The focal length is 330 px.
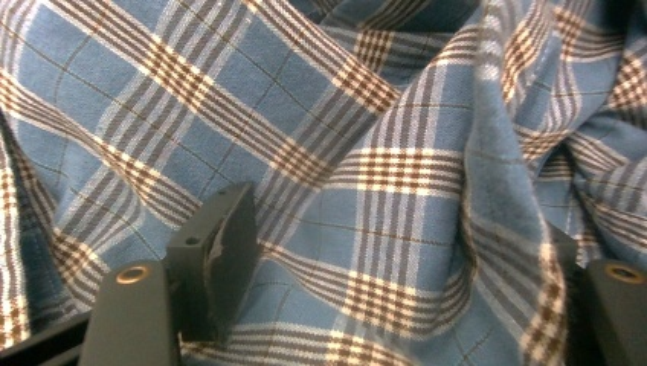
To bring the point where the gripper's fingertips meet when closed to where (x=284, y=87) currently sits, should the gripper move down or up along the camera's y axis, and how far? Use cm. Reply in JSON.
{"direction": "up", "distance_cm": 3.6}

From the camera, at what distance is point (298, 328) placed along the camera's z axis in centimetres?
8.0

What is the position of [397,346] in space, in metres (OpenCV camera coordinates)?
(0.017, 0.038, 0.077)

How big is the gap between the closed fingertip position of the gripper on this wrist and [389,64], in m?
0.056

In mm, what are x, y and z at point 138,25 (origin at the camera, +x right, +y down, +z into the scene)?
(-52, -45, 93)

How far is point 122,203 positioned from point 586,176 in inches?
6.03

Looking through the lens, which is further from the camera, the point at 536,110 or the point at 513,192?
the point at 536,110

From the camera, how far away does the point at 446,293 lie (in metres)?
0.079

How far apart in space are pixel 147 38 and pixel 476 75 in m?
0.089

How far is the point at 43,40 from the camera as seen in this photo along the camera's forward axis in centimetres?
9.3

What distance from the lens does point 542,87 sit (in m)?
0.097

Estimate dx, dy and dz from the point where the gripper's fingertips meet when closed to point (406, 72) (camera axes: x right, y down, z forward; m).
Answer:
(0.022, -0.050, 0.012)

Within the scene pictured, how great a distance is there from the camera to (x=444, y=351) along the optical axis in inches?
2.91

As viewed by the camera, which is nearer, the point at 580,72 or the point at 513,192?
the point at 513,192

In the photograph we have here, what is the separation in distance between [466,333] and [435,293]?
10 millimetres

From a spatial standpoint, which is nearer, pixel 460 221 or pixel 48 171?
pixel 460 221

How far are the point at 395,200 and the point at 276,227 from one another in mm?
42

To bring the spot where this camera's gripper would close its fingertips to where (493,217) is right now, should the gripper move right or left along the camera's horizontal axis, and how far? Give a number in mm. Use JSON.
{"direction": "right", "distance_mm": 28}

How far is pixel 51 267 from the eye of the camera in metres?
0.109

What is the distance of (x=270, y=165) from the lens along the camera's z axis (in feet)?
0.348

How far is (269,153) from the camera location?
0.105 m

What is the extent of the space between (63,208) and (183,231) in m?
0.062

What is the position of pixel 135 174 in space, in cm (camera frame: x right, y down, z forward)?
(-5.6, -0.3, 9.8)

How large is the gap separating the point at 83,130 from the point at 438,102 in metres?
0.100

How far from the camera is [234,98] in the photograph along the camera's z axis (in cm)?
9.7
